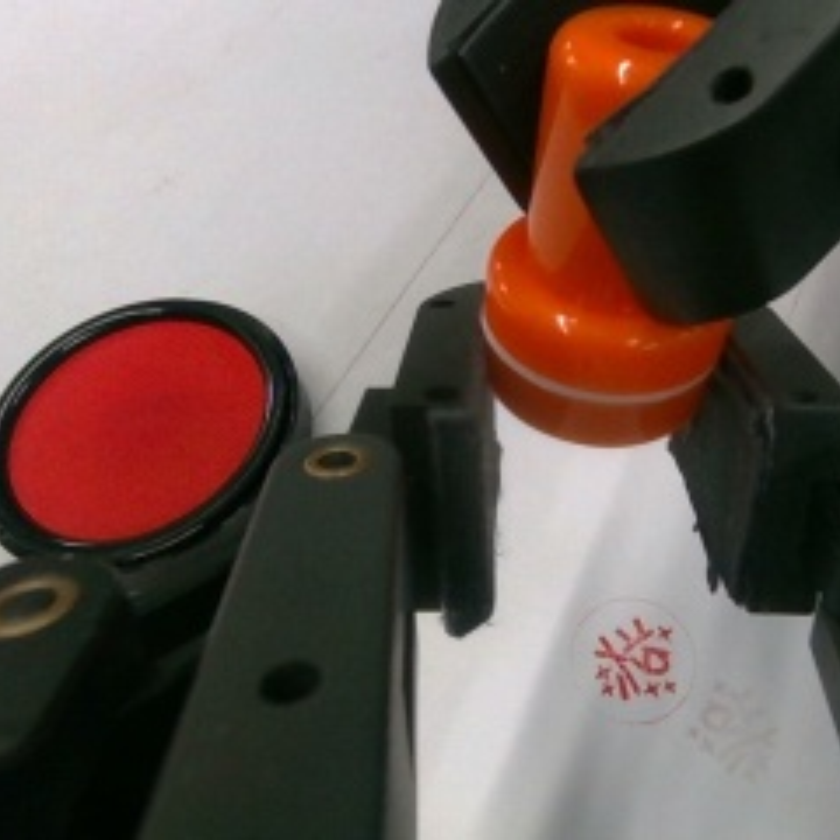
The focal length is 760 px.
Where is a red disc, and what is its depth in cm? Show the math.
Position in the image: (141, 418)
Opposite edges: (33, 516), (240, 344)
Size in pixels = sqrt((240 - 33)^2 + (516 - 344)^2) = 269 px
Actual size: about 5.5 cm
Distance from the camera = focal length * actual size / size in pixels = 760 * 5.5 / 269 = 15.5 cm
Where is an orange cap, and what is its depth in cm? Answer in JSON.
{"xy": [600, 372], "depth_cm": 7.9}
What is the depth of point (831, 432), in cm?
7.5
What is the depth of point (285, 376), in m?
0.169
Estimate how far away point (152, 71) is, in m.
0.251
